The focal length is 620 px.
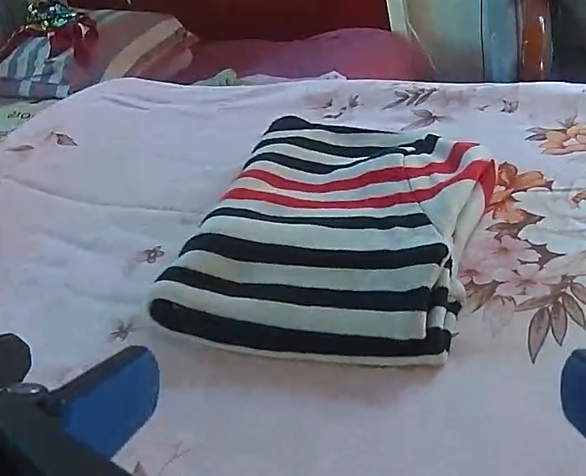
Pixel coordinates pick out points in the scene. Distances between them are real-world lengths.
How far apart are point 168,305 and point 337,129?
0.933 ft

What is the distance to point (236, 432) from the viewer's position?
39.8 centimetres

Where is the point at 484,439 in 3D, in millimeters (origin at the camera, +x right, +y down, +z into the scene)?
(112, 122, 348)

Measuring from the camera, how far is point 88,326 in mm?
523

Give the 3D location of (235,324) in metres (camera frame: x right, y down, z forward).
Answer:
(-0.043, 0.063, 0.452)

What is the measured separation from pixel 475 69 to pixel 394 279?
1713 mm

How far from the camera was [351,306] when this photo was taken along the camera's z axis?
16.99 inches

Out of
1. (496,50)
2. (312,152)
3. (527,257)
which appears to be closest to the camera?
(527,257)

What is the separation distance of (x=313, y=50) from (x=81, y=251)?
1.44m

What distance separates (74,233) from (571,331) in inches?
20.15

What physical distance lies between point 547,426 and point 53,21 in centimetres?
209.2

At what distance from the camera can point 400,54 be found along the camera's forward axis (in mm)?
1835

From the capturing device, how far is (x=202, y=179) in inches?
27.65

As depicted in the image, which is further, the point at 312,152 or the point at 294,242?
the point at 312,152

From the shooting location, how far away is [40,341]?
0.52 meters

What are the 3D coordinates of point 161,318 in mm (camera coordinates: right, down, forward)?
(-102, 63, 475)

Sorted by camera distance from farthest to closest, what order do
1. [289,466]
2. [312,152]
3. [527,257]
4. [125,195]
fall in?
1. [125,195]
2. [312,152]
3. [527,257]
4. [289,466]

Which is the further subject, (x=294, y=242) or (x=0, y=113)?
(x=0, y=113)

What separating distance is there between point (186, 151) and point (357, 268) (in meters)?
0.39

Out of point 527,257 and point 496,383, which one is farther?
point 527,257

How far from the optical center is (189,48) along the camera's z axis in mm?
2049

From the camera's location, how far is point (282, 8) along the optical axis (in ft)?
6.73

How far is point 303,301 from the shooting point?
0.44 meters
